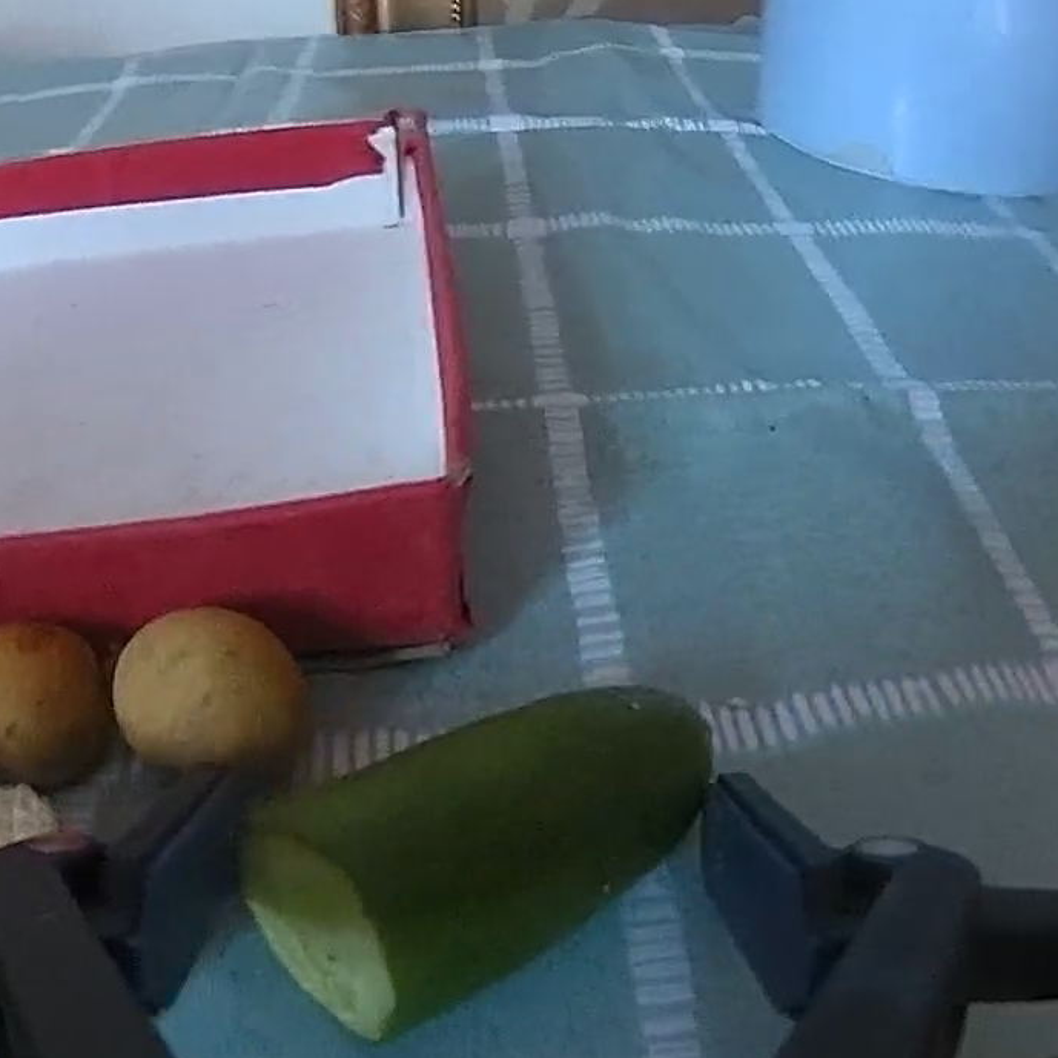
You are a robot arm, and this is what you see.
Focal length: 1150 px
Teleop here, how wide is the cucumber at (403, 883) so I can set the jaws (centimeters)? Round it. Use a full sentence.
Measured across, the cucumber at (403, 883) comes to 3 cm.
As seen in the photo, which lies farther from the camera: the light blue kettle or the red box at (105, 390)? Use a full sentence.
Depth comparison of the light blue kettle and the red box at (105, 390): the farther is the light blue kettle.
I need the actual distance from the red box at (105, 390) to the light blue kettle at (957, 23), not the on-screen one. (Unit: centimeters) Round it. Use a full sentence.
distance from the red box at (105, 390) to the light blue kettle at (957, 23) is roughly 32 cm
